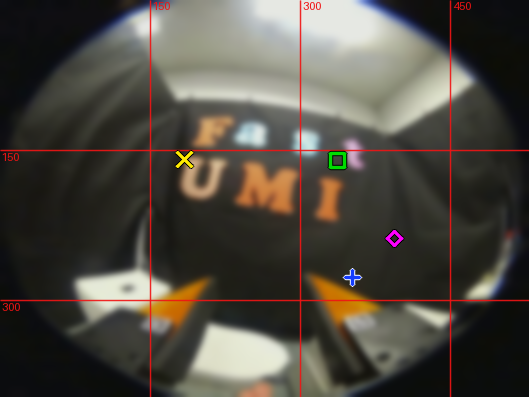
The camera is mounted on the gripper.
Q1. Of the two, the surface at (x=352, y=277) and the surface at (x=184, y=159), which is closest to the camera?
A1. the surface at (x=352, y=277)

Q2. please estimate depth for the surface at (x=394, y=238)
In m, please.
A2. about 1.17 meters

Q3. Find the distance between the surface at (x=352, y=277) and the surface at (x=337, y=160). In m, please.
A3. about 1.08 meters

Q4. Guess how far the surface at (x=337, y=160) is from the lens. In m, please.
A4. about 1.31 meters

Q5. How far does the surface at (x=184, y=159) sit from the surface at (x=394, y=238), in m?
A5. about 1.93 meters

